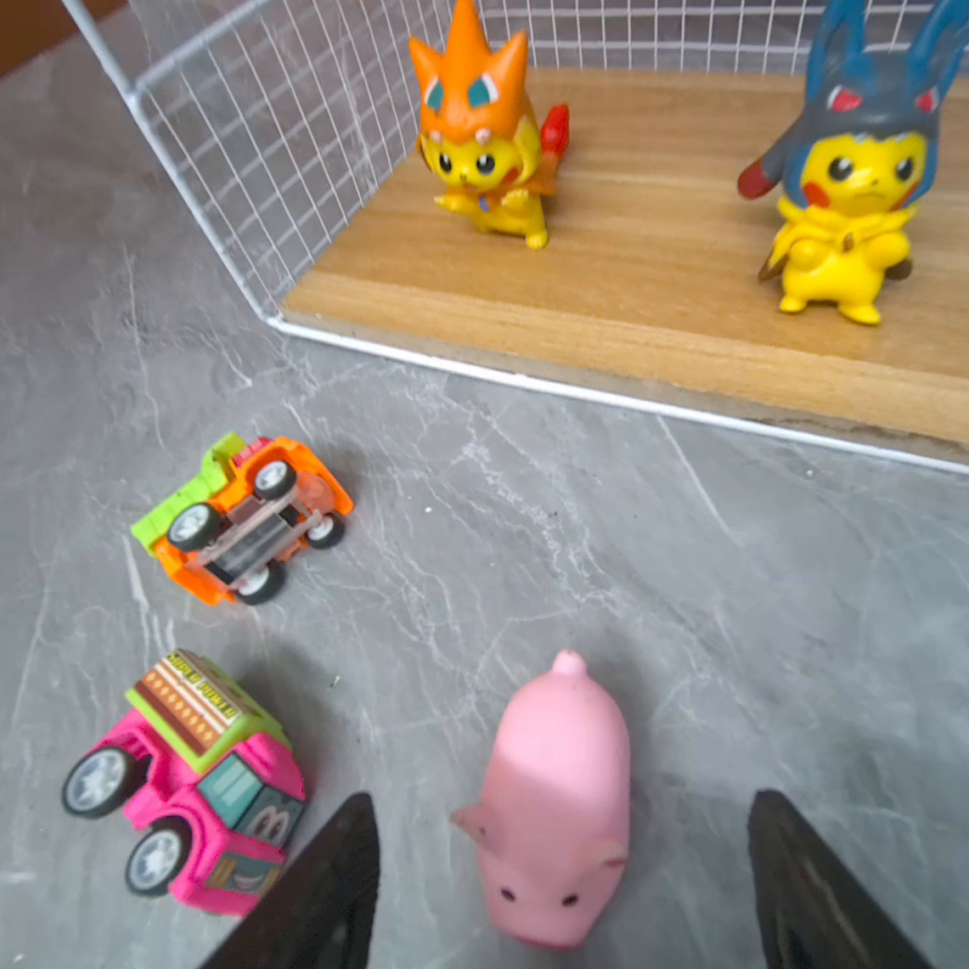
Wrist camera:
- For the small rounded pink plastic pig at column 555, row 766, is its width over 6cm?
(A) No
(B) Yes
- (A)
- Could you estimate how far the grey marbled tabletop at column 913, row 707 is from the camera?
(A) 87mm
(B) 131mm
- (B)
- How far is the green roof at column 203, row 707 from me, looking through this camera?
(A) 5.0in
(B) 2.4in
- (A)
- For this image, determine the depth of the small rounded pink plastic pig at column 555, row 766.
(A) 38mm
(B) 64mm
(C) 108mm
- (C)
